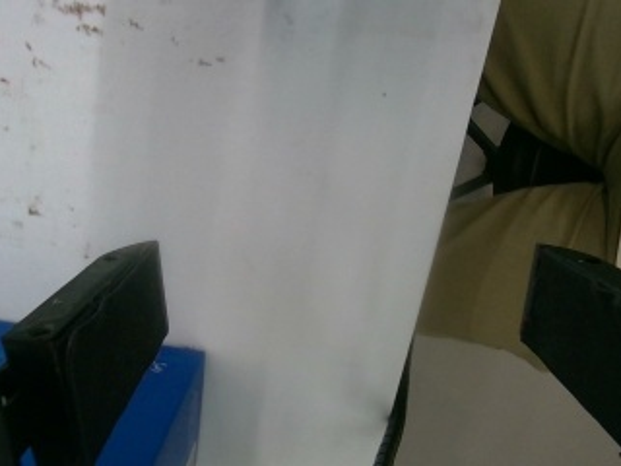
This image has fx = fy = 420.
true distance the surface at (183, 134) to the surface at (202, 189) = 34mm
estimated 3D distance, the surface at (608, 68) to the surface at (130, 228) = 385mm
distance camera to the surface at (130, 228) = 264mm
the surface at (183, 134) depth = 252mm
the surface at (202, 189) compared to the surface at (466, 404), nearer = The surface at (202, 189)
depth to the surface at (608, 68) = 343mm
the surface at (491, 265)/the surface at (57, 282) farther from lens = The surface at (491, 265)
